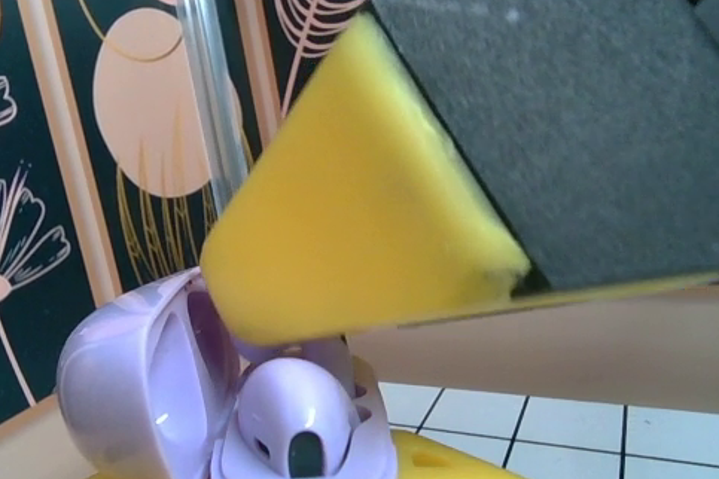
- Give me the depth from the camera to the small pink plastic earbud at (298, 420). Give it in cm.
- 6.4 cm
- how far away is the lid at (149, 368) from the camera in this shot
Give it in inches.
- 2.7 in
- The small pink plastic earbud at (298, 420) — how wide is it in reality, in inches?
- 0.5 in
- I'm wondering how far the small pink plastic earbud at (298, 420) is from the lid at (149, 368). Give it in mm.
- 19 mm
